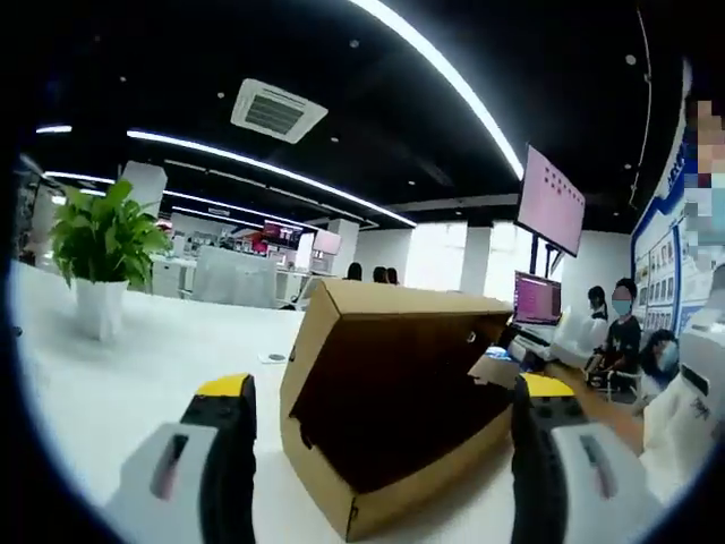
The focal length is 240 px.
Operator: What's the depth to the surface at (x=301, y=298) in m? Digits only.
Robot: 2.52
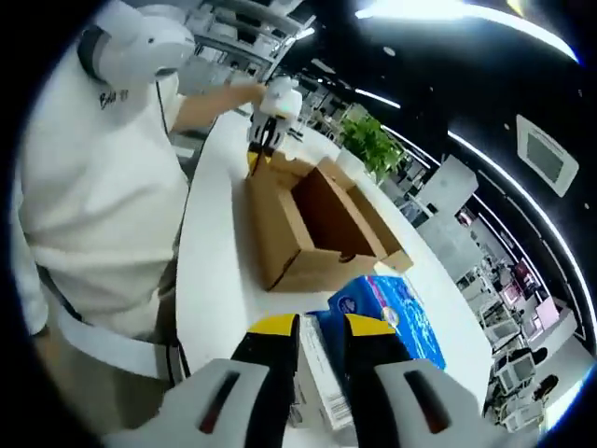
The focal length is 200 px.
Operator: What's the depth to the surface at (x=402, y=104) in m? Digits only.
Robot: 3.74
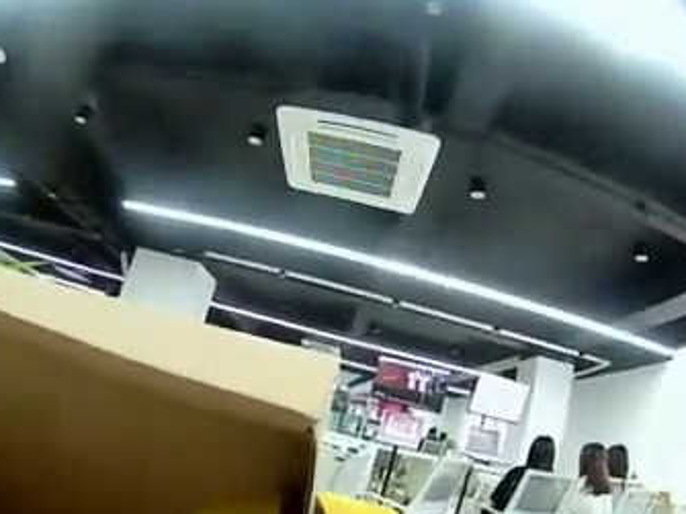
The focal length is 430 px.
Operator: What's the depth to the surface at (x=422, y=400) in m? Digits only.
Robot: 3.39
